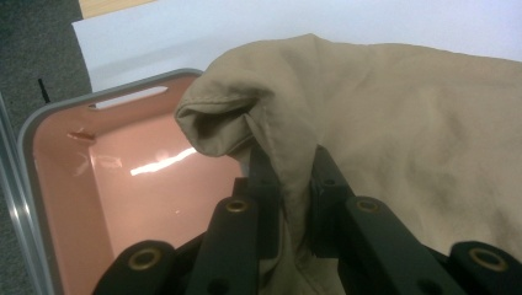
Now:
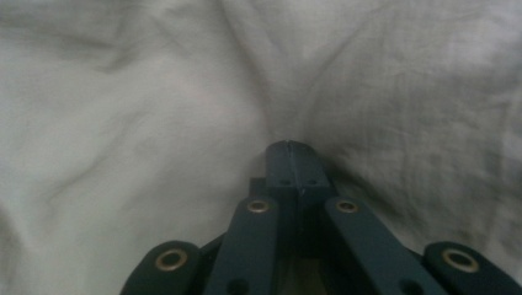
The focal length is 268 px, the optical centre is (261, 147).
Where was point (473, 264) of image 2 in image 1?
on the gripper
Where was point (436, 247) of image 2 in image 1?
on the gripper
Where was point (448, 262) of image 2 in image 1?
on the gripper
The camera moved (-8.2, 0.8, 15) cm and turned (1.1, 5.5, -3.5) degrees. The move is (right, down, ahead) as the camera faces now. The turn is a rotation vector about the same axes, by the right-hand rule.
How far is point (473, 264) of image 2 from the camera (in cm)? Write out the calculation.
Same point in image 1: it moves with the camera, so can't triangulate
Estimated depth ≈ 5.6 cm
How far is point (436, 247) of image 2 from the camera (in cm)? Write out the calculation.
Same point in image 1: it moves with the camera, so can't triangulate
Estimated depth ≈ 6.1 cm
